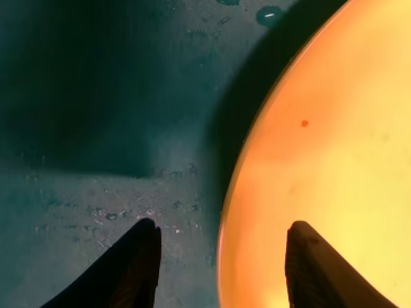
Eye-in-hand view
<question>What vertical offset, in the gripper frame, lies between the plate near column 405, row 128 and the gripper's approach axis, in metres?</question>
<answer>up by 0.010</answer>
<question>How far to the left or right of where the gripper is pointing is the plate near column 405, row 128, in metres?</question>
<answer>right by 0.062</answer>
